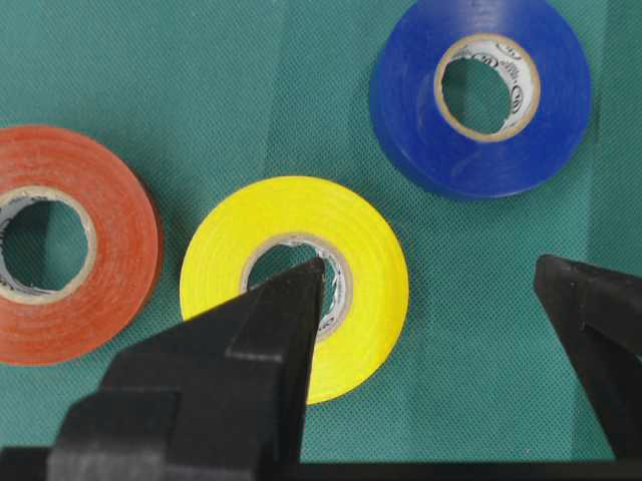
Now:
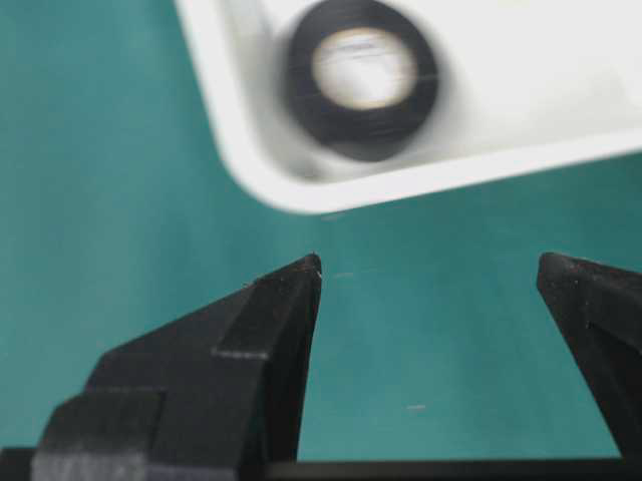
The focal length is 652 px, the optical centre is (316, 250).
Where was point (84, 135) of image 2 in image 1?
[465, 443]
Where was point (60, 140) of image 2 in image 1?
[439, 442]
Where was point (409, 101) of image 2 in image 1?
out of view
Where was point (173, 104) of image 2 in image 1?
[566, 429]
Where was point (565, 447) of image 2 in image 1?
out of view
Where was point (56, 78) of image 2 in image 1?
[453, 363]
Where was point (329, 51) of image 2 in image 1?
out of view
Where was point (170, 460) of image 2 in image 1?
on the gripper
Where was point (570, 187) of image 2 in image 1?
out of view
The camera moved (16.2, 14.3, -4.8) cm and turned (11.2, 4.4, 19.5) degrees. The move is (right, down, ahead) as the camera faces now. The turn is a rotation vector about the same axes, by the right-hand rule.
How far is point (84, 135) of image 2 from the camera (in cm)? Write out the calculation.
Match in image 1: (465, 443)
Lens distortion: small
With the camera's turn undone = (465, 443) rotated by (-11.2, -4.4, -19.5) degrees = (503, 526)
Parallax in x = 503 - 84 = 419 px
Pixels from centre = 503 - 316 = 187 px
Depth = (focal length * move right - pixels from centre * move ahead) / parallax = (652 * 16.2 - 187 * (-4.8)) / 419 = (10562.4 - (-897.6)) / 419 = 11460 / 419 = 27.4 cm
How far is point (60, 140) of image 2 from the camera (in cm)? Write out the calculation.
Match in image 1: (439, 442)
Lens distortion: small
With the camera's turn undone = (439, 442) rotated by (-11.2, -4.4, -19.5) degrees = (478, 535)
Parallax in x = 478 - 60 = 418 px
Pixels from centre = 478 - 316 = 162 px
Depth = (focal length * move right - pixels from centre * move ahead) / parallax = (652 * 16.2 - 162 * (-4.8)) / 418 = (10562.4 - (-777.6)) / 418 = 11340 / 418 = 27.1 cm
